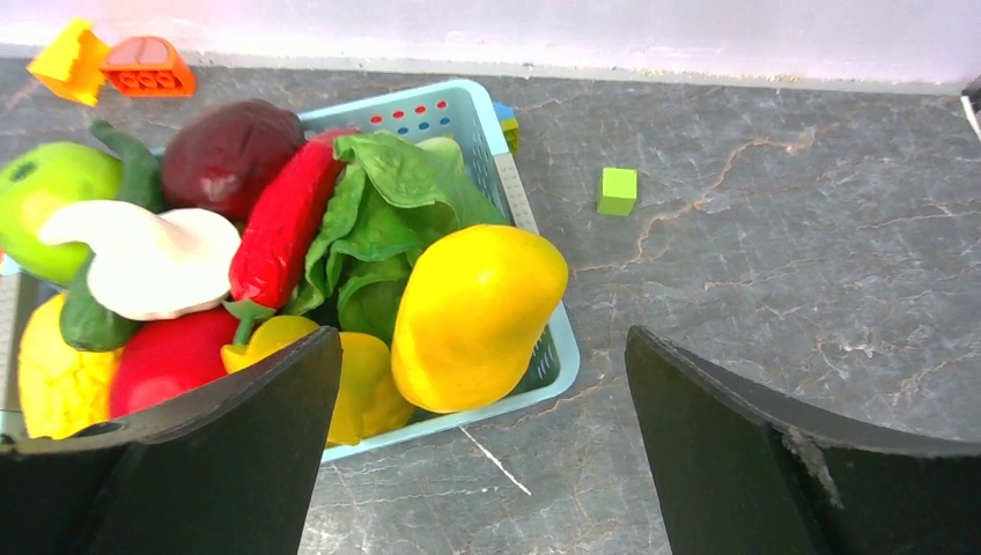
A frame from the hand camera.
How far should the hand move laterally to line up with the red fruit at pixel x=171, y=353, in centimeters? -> Estimate: 13.2 centimeters to the left.
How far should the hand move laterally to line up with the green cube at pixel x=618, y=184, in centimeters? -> Estimate: 9.5 centimeters to the right.
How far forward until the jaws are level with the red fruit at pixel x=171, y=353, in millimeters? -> 27 millimeters forward.
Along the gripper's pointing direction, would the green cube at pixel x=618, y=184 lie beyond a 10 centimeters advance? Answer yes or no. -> Yes
